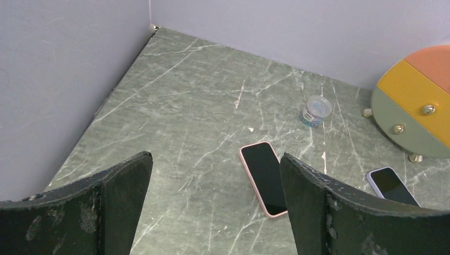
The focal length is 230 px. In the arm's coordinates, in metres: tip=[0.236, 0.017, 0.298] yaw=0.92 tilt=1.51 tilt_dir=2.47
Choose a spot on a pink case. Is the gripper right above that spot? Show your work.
Pink case: pixel (265, 177)
Spot straight below the gripper: (186, 238)
Gap right in the picture ~ 0.142 m
Gap up in the picture ~ 0.113 m
Picture right, in the arm's axes = (cos(yaw), sin(yaw)) = (cos(0.92), sin(0.92)) = (0.606, 0.796)
Picture up, in the arm's axes = (-sin(yaw), cos(yaw)) = (-0.796, 0.606)
Move = gap right * picture right + gap up * picture up = 0.142 * (0.606, 0.796) + 0.113 * (-0.796, 0.606) = (-0.004, 0.182) m
Goal = tip + move = (0.236, 0.017) + (-0.004, 0.182) = (0.232, 0.199) m
Length of the move = sqrt((-0.004)**2 + 0.182**2) = 0.182 m
Lined up (within 0.02 m)? 0.182 >= 0.02, so no
